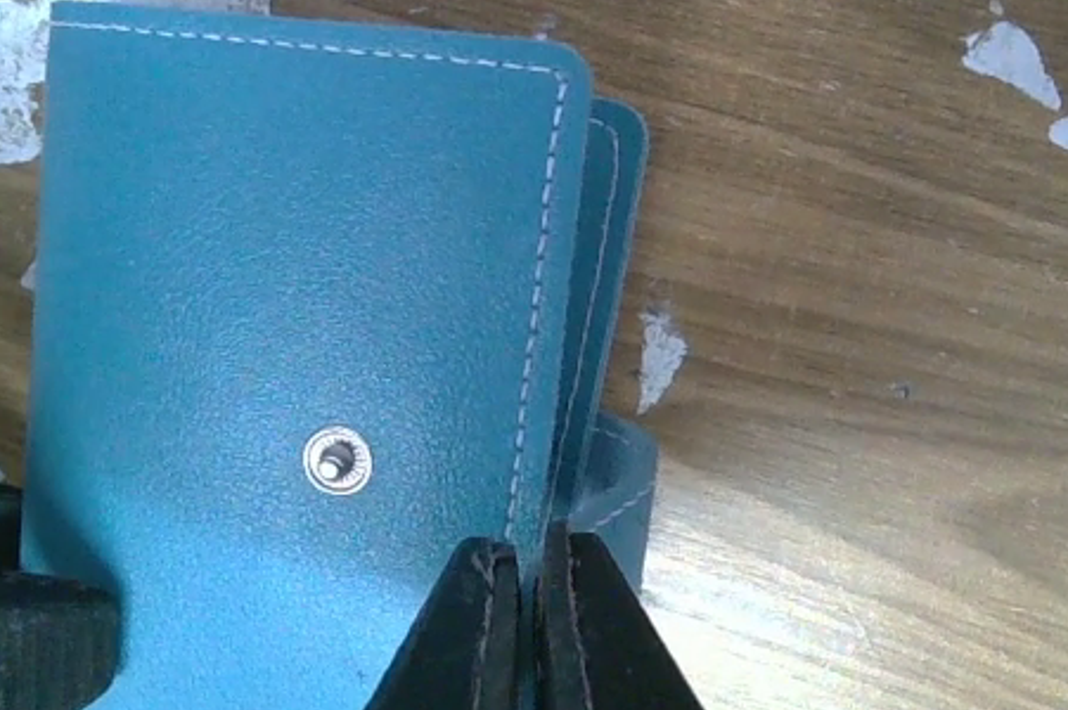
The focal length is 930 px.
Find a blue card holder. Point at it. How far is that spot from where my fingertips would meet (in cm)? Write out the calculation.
Where the fingertips would meet: pixel (531, 589), depth ≈ 9.6 cm
Blue card holder: pixel (337, 242), depth ≈ 11.1 cm
Forward = object depth - fingertip depth = 11.1 - 9.6 = 1.5 cm
Right of the fingertips ≈ -2.3 cm
Down from the fingertips ≈ -3.6 cm
Straight-line distance = √(forward² + right² + down²) = √(1.5² + (-2.3)² + (-3.6)²) = 4.5 cm
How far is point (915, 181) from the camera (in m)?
0.120
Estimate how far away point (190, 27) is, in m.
0.113
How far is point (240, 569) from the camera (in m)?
0.119
